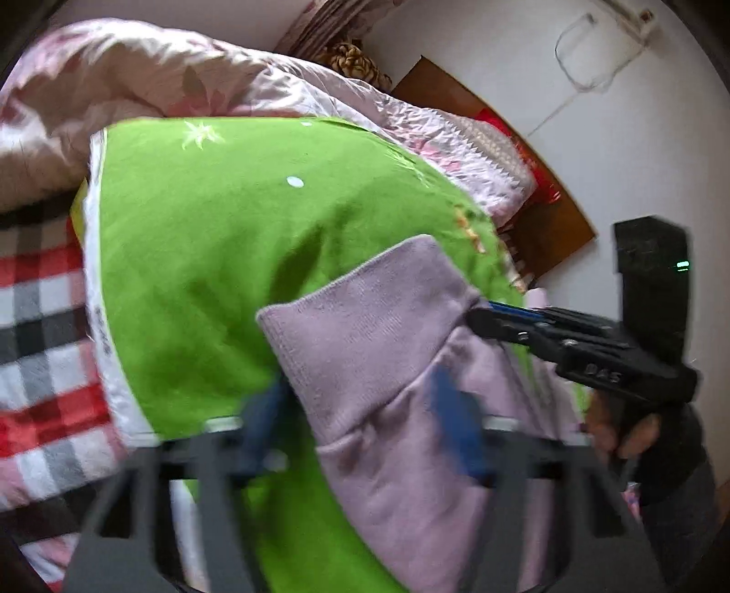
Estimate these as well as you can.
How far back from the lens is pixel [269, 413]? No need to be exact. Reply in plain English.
The distance between the lens and pixel [269, 413] is 9 centimeters.

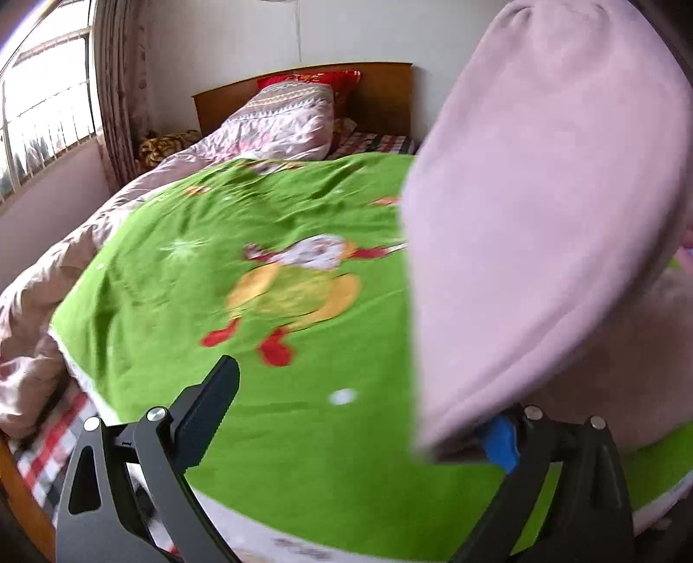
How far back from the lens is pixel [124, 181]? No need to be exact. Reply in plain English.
The distance between the lens and pixel [124, 181] is 123 centimeters.

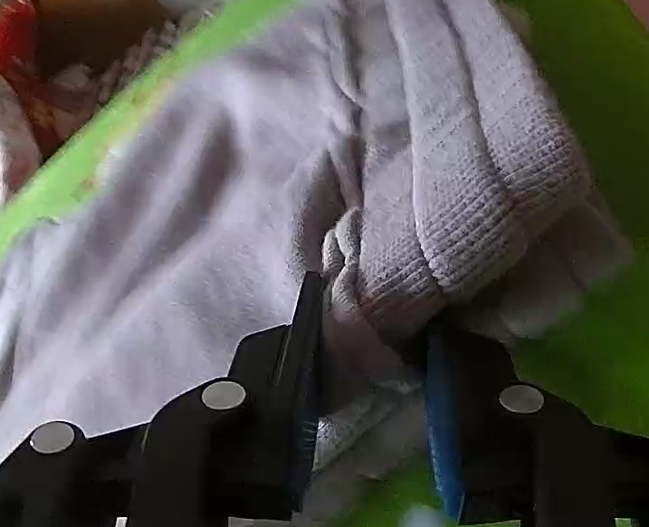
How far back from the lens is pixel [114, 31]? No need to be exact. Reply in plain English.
The distance between the lens and pixel [114, 31] is 150 centimeters.

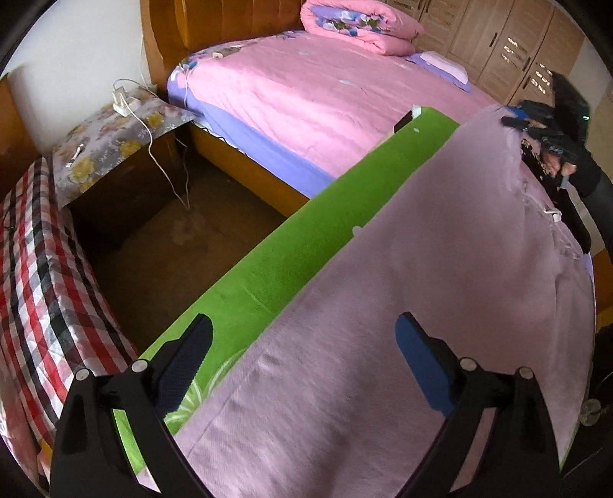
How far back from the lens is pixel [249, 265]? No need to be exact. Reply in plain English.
The distance between the lens and pixel [249, 265] is 16 centimeters.

